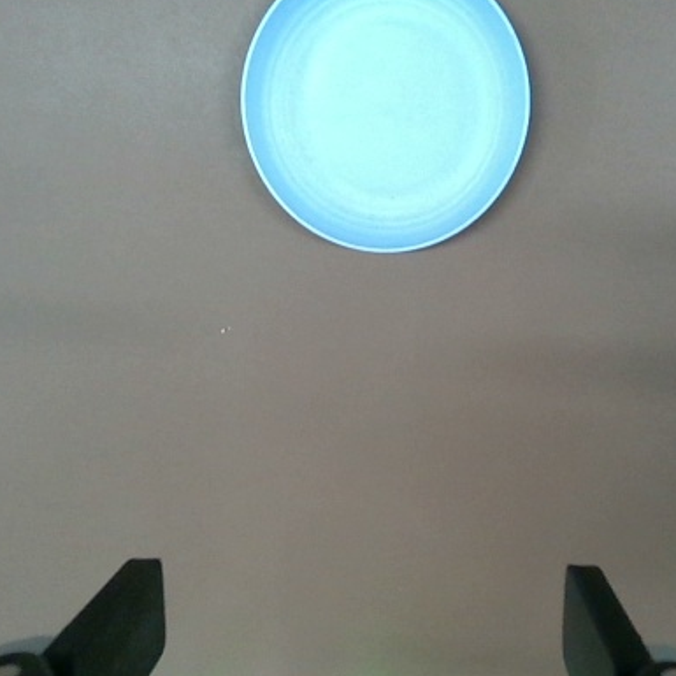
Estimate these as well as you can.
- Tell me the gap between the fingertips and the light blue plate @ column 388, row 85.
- 15.7 inches
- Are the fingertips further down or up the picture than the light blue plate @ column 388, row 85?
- down
